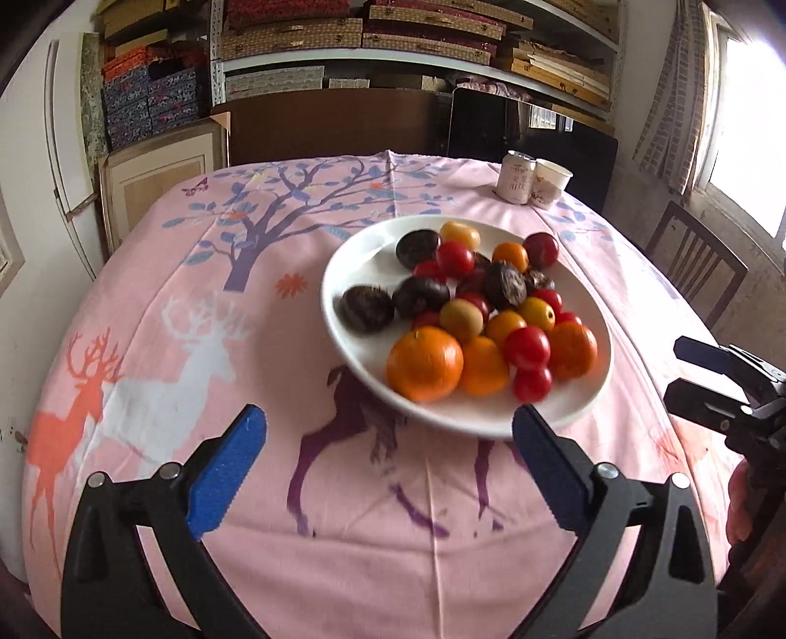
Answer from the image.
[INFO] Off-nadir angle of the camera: 44 deg
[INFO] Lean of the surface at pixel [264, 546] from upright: 90 deg
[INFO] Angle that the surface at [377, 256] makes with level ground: 35 deg
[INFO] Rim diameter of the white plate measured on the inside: 9.1 inches
